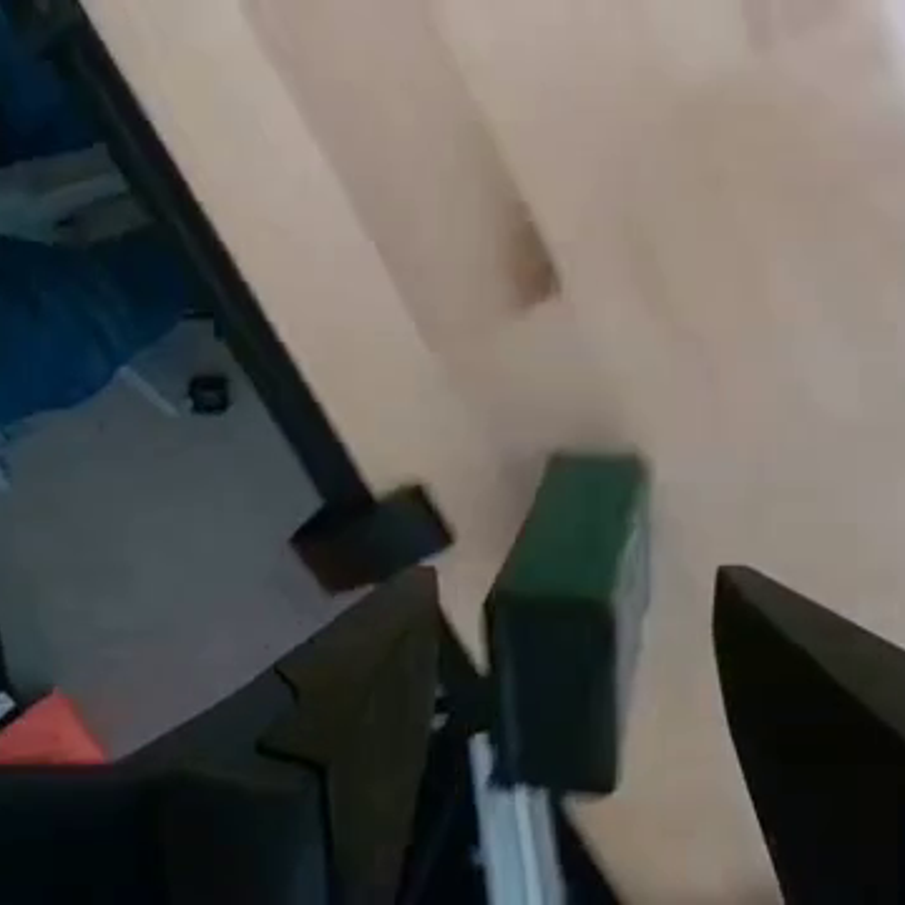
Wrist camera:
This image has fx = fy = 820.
Q: Along the direction of approach, how far does the dark boxy spice lie ahead of the tips? A rough figure will do. Answer in a sentence.
A: The dark boxy spice lies ahead of the gripper tips, along the gripper axis, by 62 millimeters.
